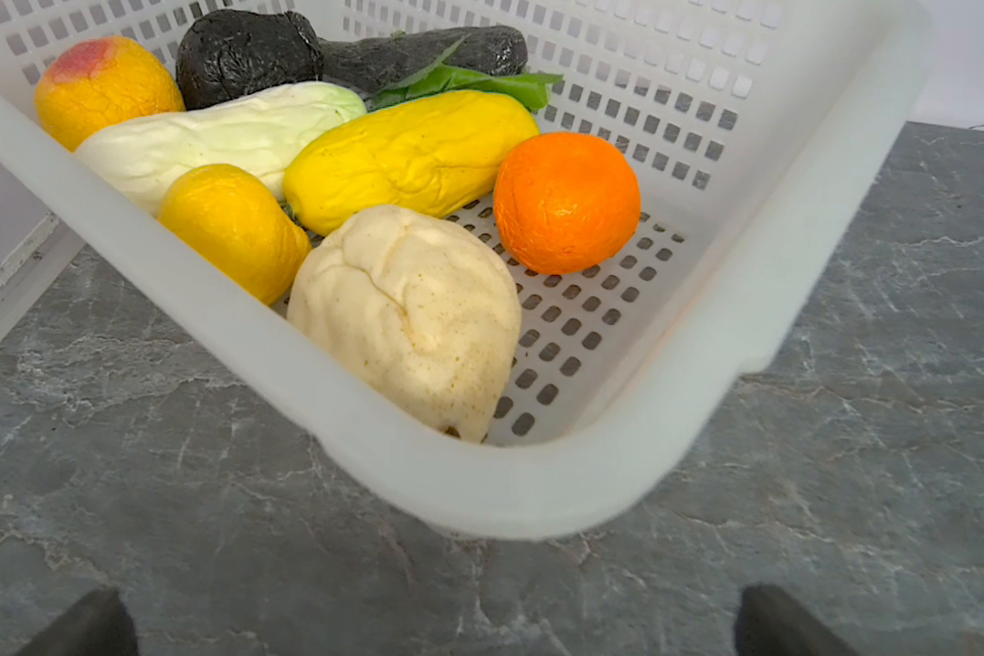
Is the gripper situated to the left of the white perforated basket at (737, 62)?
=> Yes.
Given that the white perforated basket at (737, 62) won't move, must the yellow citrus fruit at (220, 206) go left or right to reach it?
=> Right.
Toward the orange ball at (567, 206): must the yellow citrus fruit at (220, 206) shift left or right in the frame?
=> Right.
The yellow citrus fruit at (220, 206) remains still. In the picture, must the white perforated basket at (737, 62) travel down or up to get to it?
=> Down.
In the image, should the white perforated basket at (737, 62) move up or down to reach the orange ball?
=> Down.
